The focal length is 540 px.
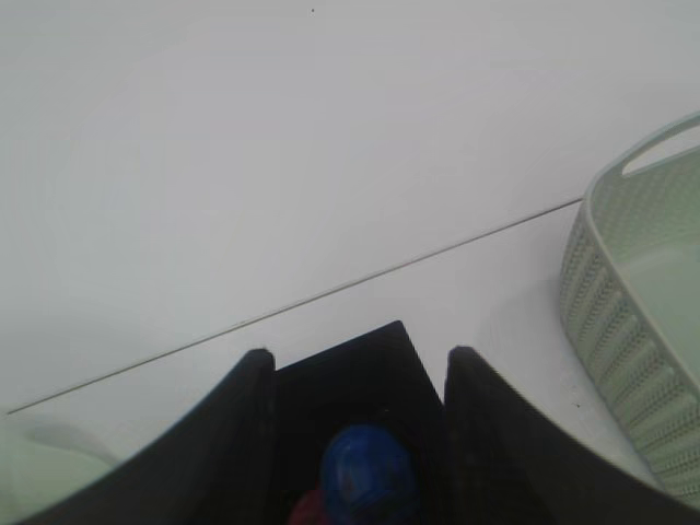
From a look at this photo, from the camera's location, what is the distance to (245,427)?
0.303ft

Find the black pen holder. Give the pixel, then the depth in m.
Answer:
[361,377], 0.203 m

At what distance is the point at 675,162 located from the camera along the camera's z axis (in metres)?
0.271

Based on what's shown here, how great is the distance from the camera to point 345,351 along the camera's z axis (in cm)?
18.3

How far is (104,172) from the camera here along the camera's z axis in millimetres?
371

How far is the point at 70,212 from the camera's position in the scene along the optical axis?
1.158 ft

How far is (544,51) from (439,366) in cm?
27.8

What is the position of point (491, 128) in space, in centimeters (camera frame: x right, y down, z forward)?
(10.0, -8.3, 38.5)

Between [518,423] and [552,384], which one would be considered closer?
[518,423]

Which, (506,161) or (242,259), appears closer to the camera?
(242,259)

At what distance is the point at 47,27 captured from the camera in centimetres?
45.9

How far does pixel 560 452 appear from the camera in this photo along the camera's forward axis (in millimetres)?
77

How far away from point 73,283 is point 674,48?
18.37 inches

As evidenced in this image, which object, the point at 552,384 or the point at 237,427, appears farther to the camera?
the point at 552,384

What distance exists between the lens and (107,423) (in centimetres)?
27.8

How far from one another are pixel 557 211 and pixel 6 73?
0.429 meters

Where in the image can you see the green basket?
(634,329)

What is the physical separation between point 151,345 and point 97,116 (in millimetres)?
196

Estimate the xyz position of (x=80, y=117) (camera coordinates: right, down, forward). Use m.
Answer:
(-0.200, -0.093, 0.401)

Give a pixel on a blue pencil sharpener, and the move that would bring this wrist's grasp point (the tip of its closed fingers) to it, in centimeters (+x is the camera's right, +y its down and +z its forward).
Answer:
[369, 476], offset (0.5, 6.1, 9.5)
